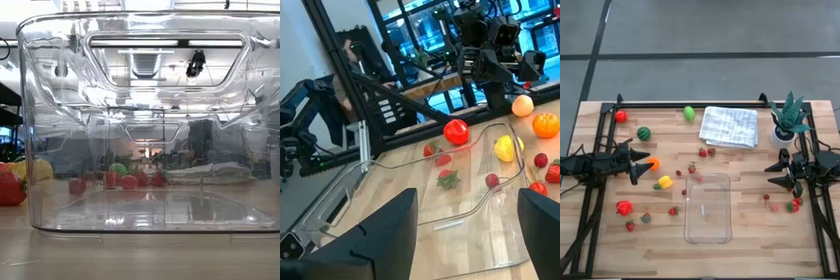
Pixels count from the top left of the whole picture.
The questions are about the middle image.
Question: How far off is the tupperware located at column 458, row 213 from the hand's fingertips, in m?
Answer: 0.31 m

